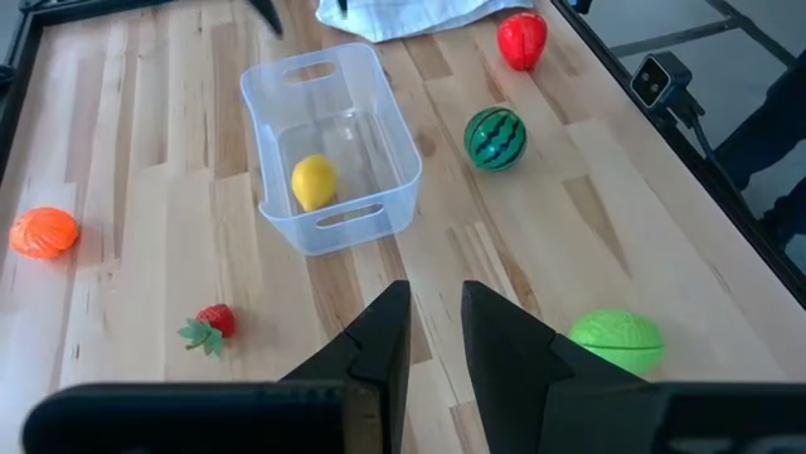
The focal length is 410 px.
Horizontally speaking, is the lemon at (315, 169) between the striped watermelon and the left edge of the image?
yes
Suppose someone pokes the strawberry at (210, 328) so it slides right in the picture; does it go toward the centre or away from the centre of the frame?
toward the centre
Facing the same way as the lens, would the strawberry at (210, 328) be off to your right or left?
left
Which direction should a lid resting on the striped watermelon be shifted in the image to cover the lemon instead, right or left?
left
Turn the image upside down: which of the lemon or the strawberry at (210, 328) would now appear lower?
the lemon
